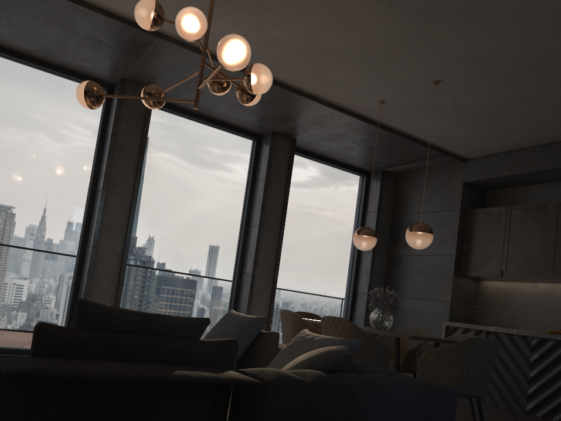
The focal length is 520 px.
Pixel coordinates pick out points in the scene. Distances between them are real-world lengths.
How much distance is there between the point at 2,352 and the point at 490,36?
16.9ft

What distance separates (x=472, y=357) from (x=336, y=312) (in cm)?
372

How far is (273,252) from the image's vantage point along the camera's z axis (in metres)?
6.49

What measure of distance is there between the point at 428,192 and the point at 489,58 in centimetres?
305

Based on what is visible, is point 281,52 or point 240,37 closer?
point 240,37

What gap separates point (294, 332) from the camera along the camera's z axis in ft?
14.4

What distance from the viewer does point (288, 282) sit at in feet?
22.6

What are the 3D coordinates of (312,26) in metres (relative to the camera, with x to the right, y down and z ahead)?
(0.25, -1.44, 4.22)

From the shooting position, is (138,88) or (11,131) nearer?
(11,131)

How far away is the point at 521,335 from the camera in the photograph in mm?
5480

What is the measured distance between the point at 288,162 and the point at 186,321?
4.86 m

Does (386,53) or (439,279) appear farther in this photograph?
(439,279)

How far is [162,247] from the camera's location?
5.98 metres

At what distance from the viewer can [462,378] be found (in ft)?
11.9

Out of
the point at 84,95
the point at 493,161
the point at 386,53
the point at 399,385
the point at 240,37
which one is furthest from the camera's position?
the point at 493,161

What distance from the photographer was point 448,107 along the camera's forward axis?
532 centimetres

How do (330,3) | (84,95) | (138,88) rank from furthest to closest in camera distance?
(138,88)
(330,3)
(84,95)

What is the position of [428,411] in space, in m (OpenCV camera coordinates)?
(0.67, 0.91, 2.29)

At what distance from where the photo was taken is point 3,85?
524cm

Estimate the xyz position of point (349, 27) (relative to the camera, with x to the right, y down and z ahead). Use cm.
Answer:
(53, -141, 415)

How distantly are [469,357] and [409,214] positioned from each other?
3.91m

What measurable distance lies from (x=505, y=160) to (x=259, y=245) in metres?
3.12

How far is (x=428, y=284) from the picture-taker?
6815 mm
